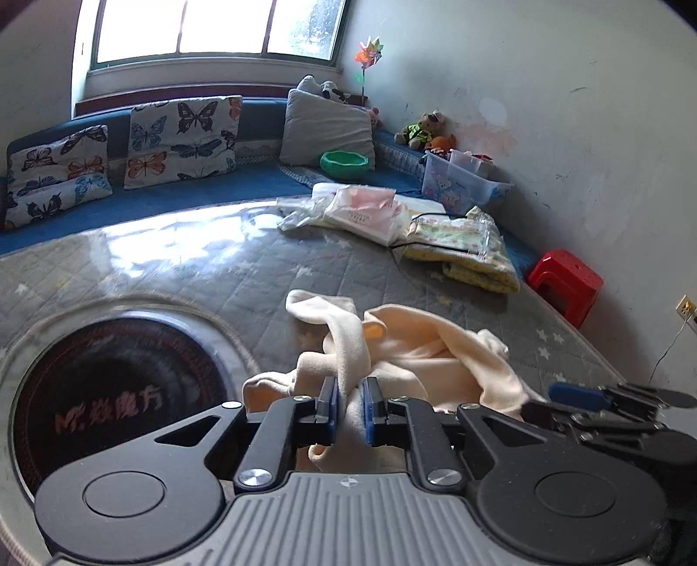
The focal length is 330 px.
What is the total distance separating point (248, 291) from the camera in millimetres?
357

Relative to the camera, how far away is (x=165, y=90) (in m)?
1.424

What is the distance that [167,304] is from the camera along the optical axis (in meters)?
0.315

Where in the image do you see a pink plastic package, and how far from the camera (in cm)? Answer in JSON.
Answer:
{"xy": [366, 213], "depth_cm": 48.4}

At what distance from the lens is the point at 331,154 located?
5.533ft

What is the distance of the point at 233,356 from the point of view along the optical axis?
28.5 centimetres

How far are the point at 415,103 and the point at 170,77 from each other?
1757 millimetres

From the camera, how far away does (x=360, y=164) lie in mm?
1577

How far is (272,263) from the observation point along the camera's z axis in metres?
0.408

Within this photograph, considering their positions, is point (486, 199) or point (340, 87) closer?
point (486, 199)

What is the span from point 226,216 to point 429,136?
1725 millimetres

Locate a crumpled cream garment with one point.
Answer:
(417, 348)

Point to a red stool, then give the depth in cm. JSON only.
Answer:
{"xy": [566, 283], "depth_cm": 110.4}

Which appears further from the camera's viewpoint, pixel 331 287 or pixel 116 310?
pixel 331 287

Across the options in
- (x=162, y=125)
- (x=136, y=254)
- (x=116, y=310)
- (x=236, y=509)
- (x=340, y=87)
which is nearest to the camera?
(x=236, y=509)

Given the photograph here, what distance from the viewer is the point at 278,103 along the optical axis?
5.298 ft

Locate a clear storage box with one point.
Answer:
(461,183)

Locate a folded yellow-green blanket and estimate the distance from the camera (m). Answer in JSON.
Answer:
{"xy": [461, 248], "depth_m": 0.486}

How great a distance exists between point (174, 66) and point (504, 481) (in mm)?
2643

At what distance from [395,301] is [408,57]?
2211 mm

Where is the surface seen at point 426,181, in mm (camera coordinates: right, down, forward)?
(405, -663, 1615)

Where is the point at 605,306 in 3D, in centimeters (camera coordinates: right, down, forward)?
(122.7, 0.4, 120.2)
